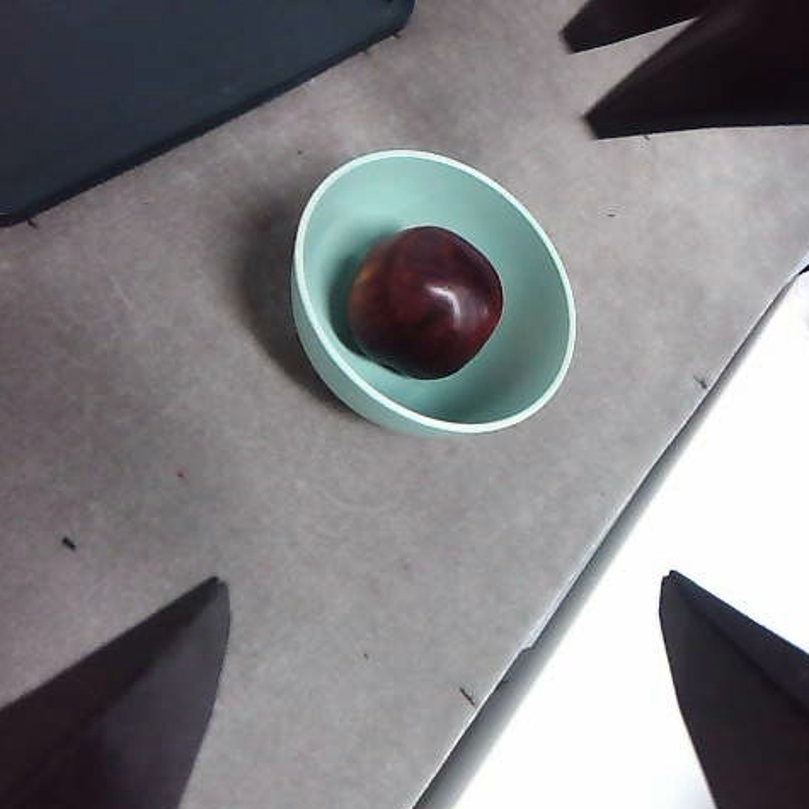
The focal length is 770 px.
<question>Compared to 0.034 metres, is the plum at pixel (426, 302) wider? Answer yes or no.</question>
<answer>yes</answer>
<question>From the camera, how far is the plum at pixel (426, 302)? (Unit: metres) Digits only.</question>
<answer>0.296</answer>
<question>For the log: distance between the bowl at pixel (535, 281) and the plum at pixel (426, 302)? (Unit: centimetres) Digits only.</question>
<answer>6.4</answer>
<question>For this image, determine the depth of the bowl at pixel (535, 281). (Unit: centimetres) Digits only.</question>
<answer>33.8</answer>
